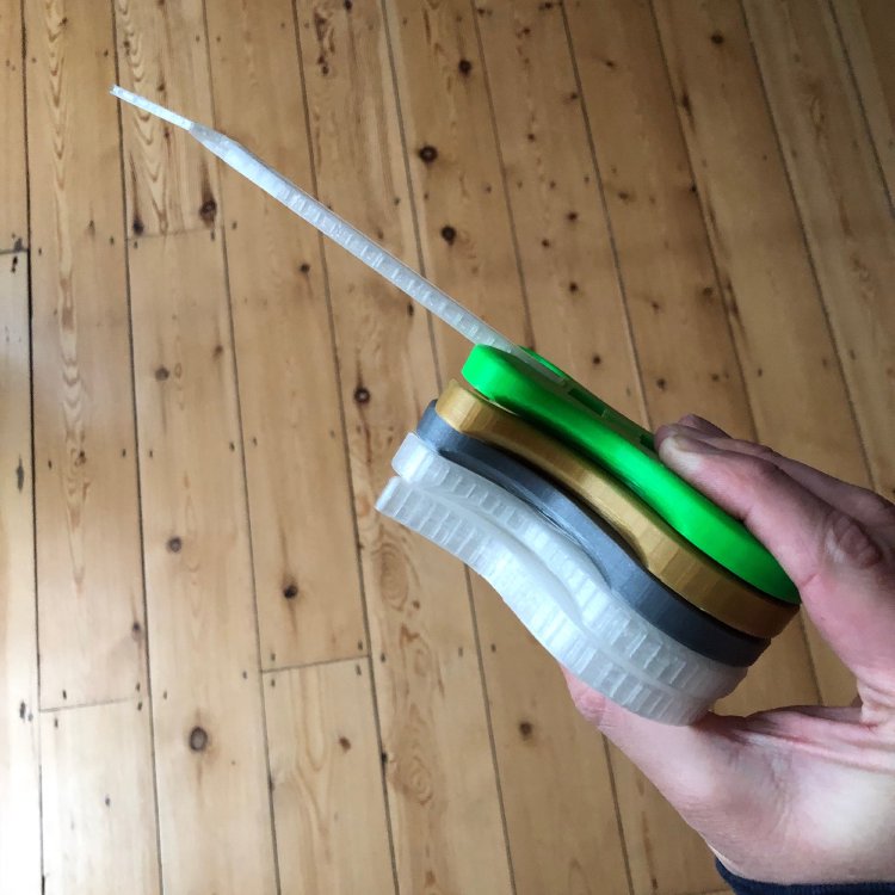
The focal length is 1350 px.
In the real world, the longest dimension of the green plastic part seen at (625,460) is about 9.4 centimetres.
The camera is separated from the dark gray plastic part seen at (596,545) by 31.0 centimetres.
The longest side of the dark gray plastic part seen at (596,545) is approximately 9.4 centimetres.
The longest visible dimension of the metallic gold plastic part seen at (622,514) is 9.3 centimetres.
